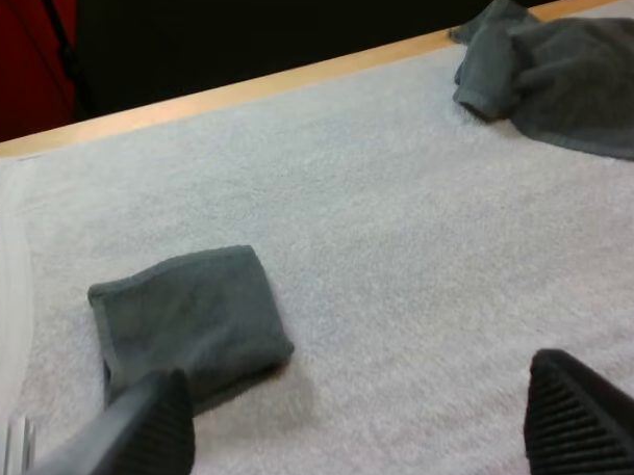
Input: Tell me the distance between pixel x=569, y=252 and pixel x=100, y=192.
a) 48.3cm b) 24.0cm
Output: a) 48.3cm
Input: At what distance from the camera does pixel x=379, y=115 appear?
a) 151.7cm b) 106.0cm c) 51.7cm d) 74.0cm
Output: d) 74.0cm
Input: Camera-to-pixel x=569, y=252 range?
a) 25.9cm b) 54.2cm c) 5.9cm d) 12.3cm
Output: b) 54.2cm
Input: how far between pixel x=206, y=43 and pixel x=542, y=258
a) 143.0cm b) 82.1cm
Output: b) 82.1cm
Input: How far off is pixel x=542, y=258 from whoever took this picture?
a) 13.9cm b) 54.1cm c) 7.1cm d) 27.5cm
Output: b) 54.1cm
